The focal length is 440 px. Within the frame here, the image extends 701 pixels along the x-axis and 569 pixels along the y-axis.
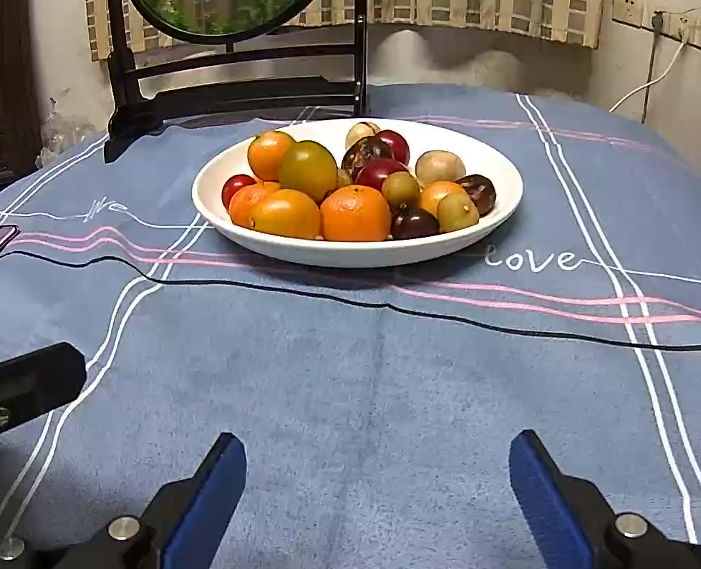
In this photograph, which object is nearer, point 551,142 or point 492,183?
point 492,183

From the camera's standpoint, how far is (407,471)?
0.164 metres

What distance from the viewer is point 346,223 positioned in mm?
262

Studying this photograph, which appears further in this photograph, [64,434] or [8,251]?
[8,251]

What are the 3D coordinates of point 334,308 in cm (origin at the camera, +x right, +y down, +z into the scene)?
(-0.9, 1.4, 24.6)

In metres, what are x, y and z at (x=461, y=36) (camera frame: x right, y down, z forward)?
(0.273, -0.651, 0.986)

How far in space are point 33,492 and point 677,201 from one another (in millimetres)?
536

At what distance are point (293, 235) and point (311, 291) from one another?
0.035 m

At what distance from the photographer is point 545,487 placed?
82 mm

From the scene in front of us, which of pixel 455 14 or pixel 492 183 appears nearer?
pixel 492 183

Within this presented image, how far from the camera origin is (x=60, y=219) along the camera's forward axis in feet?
1.251

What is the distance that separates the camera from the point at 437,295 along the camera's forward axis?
0.827ft

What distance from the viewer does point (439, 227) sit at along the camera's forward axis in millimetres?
275

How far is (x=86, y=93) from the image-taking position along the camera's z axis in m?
1.252

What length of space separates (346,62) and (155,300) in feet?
3.408

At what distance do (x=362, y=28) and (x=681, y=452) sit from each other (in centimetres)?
51.4

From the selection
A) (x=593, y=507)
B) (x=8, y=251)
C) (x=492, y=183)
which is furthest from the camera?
(x=8, y=251)

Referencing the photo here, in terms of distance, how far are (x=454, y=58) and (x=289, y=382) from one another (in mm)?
1087

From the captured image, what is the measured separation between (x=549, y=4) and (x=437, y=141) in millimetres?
754

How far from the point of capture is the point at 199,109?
1.804ft

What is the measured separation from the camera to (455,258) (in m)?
0.283

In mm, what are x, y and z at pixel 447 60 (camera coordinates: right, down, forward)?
(245, -597, 1036)

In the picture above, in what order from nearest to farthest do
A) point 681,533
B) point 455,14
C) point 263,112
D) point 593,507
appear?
point 593,507, point 681,533, point 263,112, point 455,14
